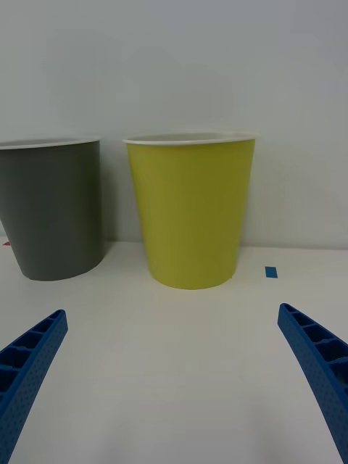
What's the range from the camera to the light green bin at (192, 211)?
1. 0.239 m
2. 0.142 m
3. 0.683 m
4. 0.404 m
4.
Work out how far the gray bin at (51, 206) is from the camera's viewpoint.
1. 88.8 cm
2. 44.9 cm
2.
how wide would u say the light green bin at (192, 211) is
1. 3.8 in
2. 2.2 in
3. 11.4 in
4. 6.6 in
4.
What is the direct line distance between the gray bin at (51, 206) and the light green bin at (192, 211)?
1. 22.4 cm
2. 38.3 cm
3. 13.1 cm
1.
